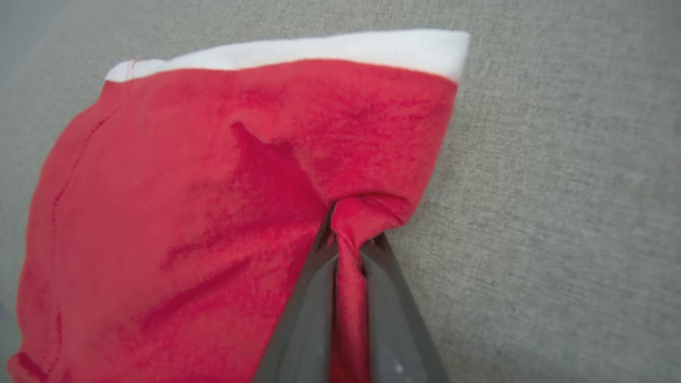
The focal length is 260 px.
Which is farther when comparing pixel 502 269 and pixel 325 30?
pixel 325 30

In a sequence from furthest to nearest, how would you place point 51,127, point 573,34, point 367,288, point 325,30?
point 51,127, point 325,30, point 573,34, point 367,288

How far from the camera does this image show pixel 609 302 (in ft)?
0.243

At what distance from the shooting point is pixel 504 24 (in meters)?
0.111

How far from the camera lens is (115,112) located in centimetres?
11.6

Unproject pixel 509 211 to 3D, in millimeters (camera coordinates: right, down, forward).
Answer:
(57, 8, 88)

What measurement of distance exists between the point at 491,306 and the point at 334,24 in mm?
146

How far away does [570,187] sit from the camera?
0.085m

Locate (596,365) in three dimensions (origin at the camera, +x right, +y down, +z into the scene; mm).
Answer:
(74, 51, 71)

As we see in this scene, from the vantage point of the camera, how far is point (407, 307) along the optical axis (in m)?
0.061

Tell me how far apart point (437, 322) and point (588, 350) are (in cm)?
4.3

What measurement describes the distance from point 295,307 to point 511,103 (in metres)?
0.104

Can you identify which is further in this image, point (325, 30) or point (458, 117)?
point (325, 30)

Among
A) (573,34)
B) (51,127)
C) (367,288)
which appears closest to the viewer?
(367,288)

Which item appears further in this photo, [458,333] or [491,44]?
[491,44]

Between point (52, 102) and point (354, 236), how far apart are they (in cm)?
29.6

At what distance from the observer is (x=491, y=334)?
3.17 inches

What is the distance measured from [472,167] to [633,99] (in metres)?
0.061

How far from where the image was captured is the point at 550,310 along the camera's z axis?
0.255 feet

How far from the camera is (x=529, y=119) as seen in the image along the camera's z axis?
9.6 cm

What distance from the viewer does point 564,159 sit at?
8.8cm

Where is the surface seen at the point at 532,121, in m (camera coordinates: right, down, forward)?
(0.071, -0.025, 0.095)

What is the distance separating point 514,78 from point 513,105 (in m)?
0.012
